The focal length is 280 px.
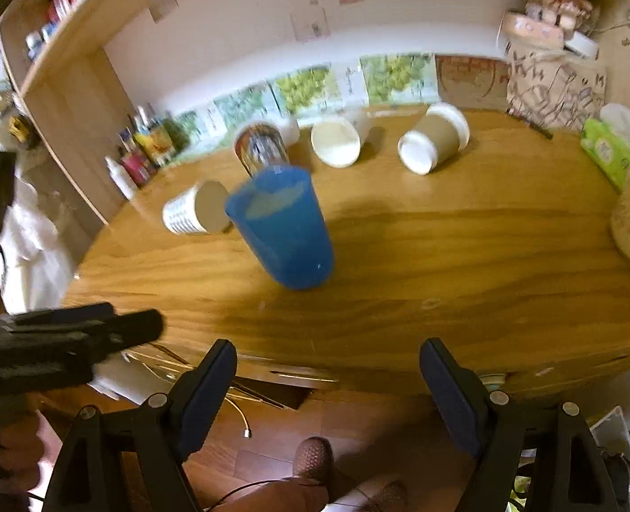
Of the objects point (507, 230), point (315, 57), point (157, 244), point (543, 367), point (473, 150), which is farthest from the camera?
point (315, 57)

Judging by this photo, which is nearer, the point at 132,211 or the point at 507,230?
the point at 507,230

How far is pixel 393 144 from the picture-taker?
37.8cm

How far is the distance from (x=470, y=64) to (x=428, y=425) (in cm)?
96.7

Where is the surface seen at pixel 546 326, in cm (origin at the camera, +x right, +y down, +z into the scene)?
(18.8, 5.5, 16.1)

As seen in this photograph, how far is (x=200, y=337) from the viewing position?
0.256 m

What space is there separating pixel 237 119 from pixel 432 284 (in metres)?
0.614

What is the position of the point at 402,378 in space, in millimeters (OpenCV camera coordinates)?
(67, 94, 191)

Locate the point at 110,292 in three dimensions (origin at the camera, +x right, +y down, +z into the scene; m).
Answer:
(-0.341, 0.055, 0.364)

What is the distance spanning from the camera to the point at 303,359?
0.699 feet

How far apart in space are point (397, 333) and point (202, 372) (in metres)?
0.161

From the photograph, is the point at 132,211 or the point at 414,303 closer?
the point at 414,303

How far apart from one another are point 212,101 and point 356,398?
97.0 centimetres

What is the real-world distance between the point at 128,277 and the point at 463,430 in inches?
18.05

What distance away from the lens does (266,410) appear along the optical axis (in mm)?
876

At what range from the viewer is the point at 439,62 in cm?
41.5

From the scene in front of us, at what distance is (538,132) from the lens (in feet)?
1.056

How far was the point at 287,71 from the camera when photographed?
502mm

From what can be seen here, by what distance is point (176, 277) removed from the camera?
1.068 ft

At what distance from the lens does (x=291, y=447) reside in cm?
76.7

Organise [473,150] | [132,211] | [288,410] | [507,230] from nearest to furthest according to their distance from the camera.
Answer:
[507,230], [473,150], [132,211], [288,410]

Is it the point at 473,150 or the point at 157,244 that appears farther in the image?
the point at 157,244

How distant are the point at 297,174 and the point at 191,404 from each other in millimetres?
171
